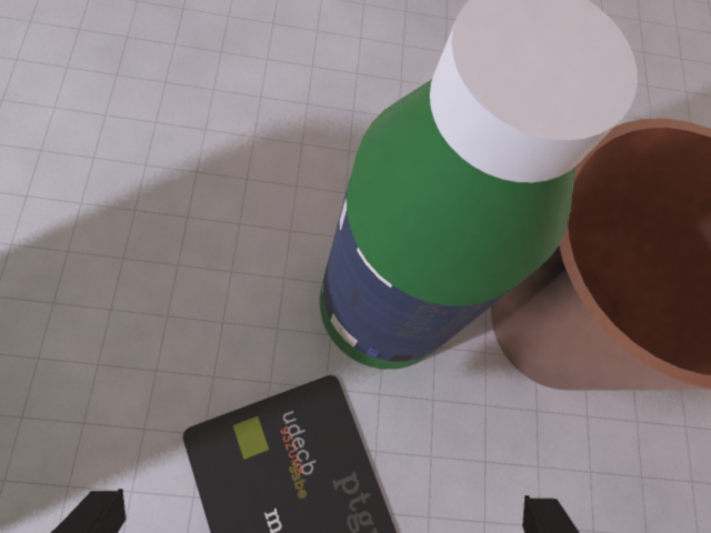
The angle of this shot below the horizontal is 68°.
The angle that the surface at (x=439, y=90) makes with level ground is 90°.
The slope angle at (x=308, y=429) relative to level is 0°.
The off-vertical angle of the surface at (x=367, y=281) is 0°.
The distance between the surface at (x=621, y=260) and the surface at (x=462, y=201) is 13.3 cm.
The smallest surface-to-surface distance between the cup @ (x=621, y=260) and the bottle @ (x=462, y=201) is 0.4 cm.
